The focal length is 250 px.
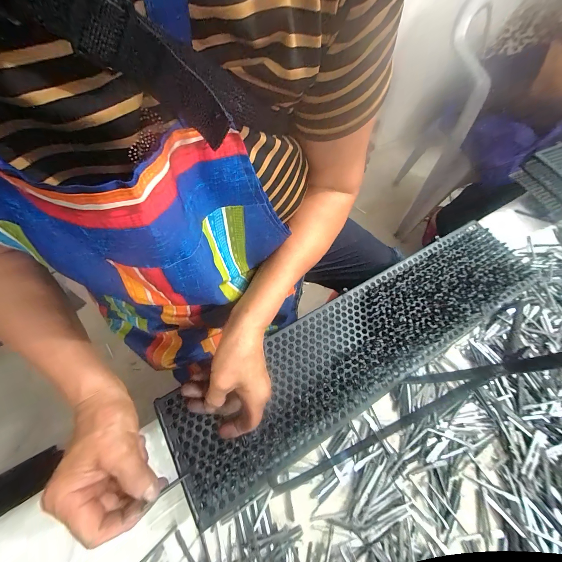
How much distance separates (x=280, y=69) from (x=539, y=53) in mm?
1015

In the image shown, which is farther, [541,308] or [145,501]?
[541,308]

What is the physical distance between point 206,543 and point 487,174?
119.4 centimetres

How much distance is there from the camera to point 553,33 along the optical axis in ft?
2.166

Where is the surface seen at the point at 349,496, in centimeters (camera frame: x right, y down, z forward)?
(9.2, 28.7, 33.5)

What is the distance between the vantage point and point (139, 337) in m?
0.419

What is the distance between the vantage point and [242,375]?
26.6cm

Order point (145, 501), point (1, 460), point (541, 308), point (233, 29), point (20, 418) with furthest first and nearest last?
1. point (20, 418)
2. point (1, 460)
3. point (541, 308)
4. point (145, 501)
5. point (233, 29)

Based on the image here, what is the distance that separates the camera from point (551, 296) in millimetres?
470

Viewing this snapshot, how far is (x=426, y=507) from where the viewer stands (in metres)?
0.335

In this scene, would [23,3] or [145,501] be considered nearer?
[23,3]

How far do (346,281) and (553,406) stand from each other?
0.383m

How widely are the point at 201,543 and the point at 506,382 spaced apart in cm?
49.1

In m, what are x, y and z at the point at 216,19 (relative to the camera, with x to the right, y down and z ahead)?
(-0.033, -0.132, 0.127)

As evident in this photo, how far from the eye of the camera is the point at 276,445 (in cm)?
30.4

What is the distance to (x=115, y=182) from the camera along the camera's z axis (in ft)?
0.395

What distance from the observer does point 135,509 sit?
0.220 meters

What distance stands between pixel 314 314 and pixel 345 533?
0.279m

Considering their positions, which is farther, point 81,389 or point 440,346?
point 440,346

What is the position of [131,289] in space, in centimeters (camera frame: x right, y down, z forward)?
(-14.5, 0.8, 24.5)

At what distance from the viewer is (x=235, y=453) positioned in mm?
295

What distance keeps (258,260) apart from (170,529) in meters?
0.355

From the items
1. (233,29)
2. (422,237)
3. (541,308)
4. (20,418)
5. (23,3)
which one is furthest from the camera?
(422,237)
